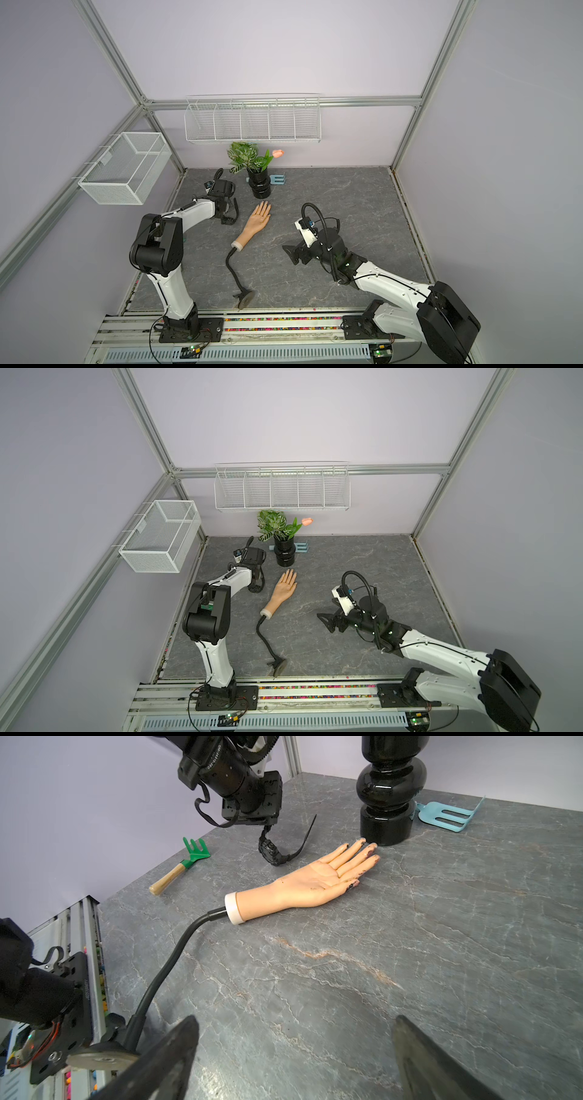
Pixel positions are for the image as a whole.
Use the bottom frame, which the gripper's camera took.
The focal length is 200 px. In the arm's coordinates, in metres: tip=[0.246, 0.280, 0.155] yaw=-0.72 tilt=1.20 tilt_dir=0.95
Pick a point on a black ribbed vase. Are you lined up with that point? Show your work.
Black ribbed vase: pixel (388, 798)
Spot straight below the gripper: (329, 1070)
Error right in the picture ≈ 0.133 m
Error up in the picture ≈ 0.308 m
Picture right, in the arm's axes = (cos(yaw), sin(yaw)) = (cos(-0.72), sin(-0.72)) = (0.752, -0.659)
Picture up, in the arm's axes = (-sin(yaw), cos(yaw)) = (0.659, 0.752)
Move = error right * picture right + error up * picture up = 0.133 * (0.752, -0.659) + 0.308 * (0.659, 0.752) = (0.303, 0.144) m
New position = tip + move = (0.246, 0.280) + (0.303, 0.144) = (0.549, 0.424) m
Distance to move = sqrt(0.303^2 + 0.144^2) = 0.335 m
Lined up (within 0.02 m)? 0.335 >= 0.02, so no
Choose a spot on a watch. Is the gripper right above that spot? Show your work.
Watch: pixel (271, 852)
Spot straight below the gripper: (329, 1070)
Error right in the picture ≈ -0.067 m
Error up in the picture ≈ 0.298 m
Picture right, in the arm's axes = (cos(yaw), sin(yaw)) = (cos(-0.72), sin(-0.72)) = (0.752, -0.659)
Picture up, in the arm's axes = (-sin(yaw), cos(yaw)) = (0.659, 0.752)
Move = error right * picture right + error up * picture up = -0.067 * (0.752, -0.659) + 0.298 * (0.659, 0.752) = (0.146, 0.268) m
New position = tip + move = (0.246, 0.280) + (0.146, 0.268) = (0.392, 0.548) m
Distance to move = sqrt(0.146^2 + 0.268^2) = 0.305 m
Lined up (within 0.02 m)? 0.305 >= 0.02, so no
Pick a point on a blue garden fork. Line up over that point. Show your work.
Blue garden fork: pixel (447, 816)
Spot straight below the gripper: (329, 1070)
Error right in the picture ≈ 0.254 m
Error up in the picture ≈ 0.348 m
Picture right, in the arm's axes = (cos(yaw), sin(yaw)) = (cos(-0.72), sin(-0.72)) = (0.752, -0.659)
Picture up, in the arm's axes = (-sin(yaw), cos(yaw)) = (0.659, 0.752)
Move = error right * picture right + error up * picture up = 0.254 * (0.752, -0.659) + 0.348 * (0.659, 0.752) = (0.420, 0.094) m
New position = tip + move = (0.246, 0.280) + (0.420, 0.094) = (0.666, 0.374) m
Distance to move = sqrt(0.420^2 + 0.094^2) = 0.430 m
Lined up to begin with (within 0.02 m)? 0.430 >= 0.02, so no
